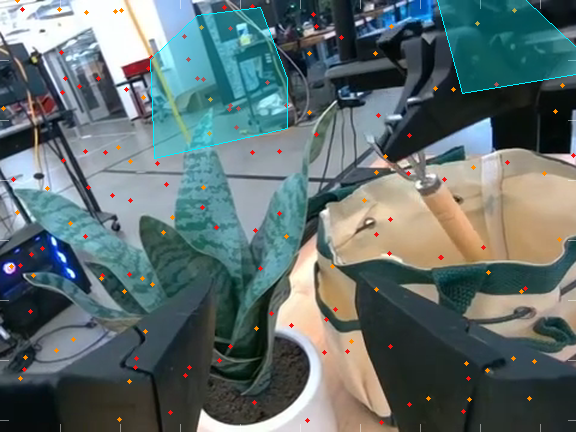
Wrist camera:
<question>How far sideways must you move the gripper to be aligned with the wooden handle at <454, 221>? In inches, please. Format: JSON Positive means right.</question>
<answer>{"right_in": 5.3}</answer>
